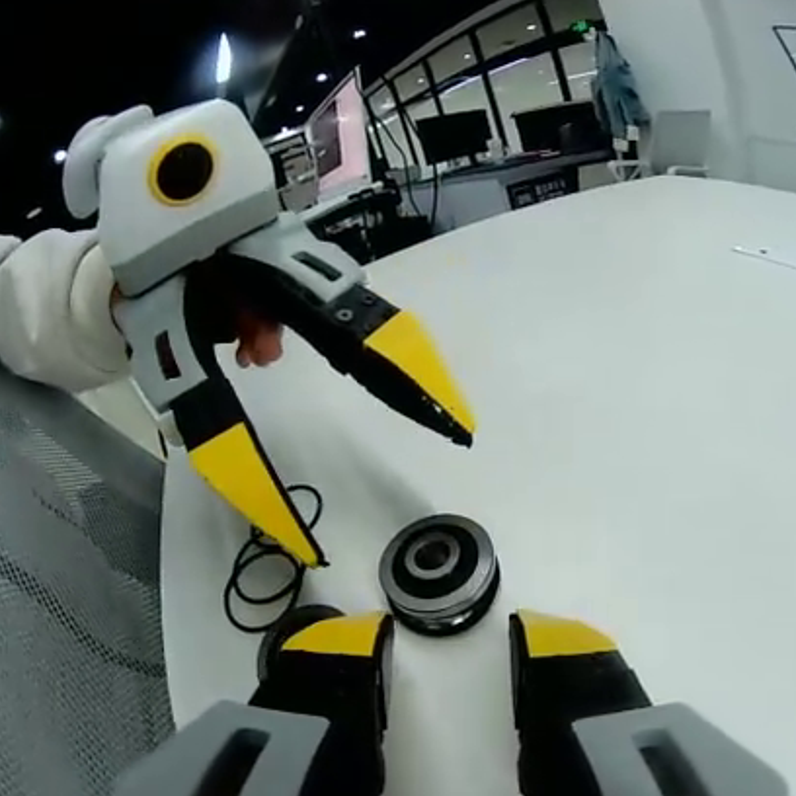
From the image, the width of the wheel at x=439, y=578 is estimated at 4.0 cm.
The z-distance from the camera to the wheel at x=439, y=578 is 12.9 cm.
